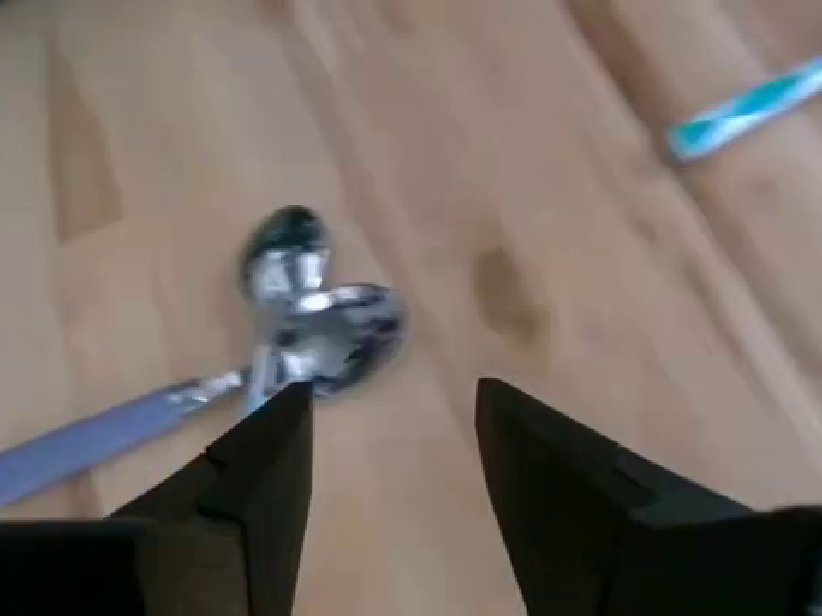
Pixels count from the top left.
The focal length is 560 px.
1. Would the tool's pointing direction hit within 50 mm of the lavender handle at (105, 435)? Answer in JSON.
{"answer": false}
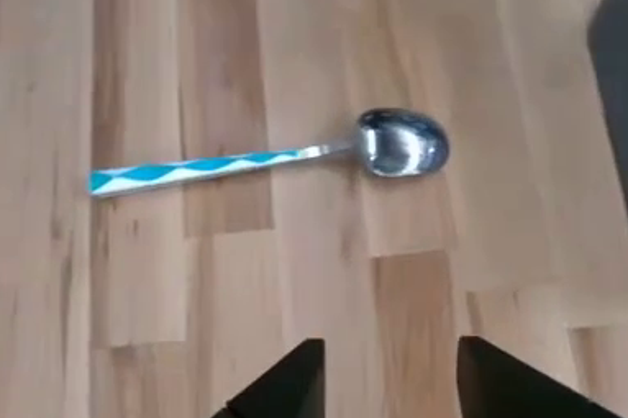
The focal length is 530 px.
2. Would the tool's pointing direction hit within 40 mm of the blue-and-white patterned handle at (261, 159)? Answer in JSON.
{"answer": false}
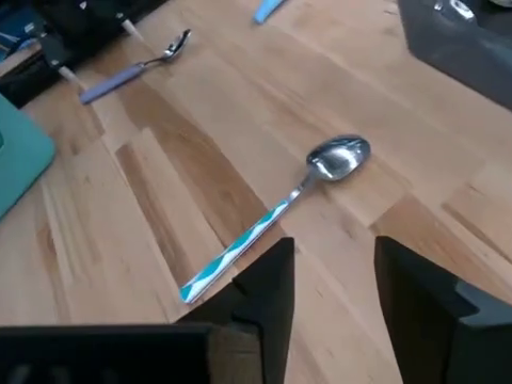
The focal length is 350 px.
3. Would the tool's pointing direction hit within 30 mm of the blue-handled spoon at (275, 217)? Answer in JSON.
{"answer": false}
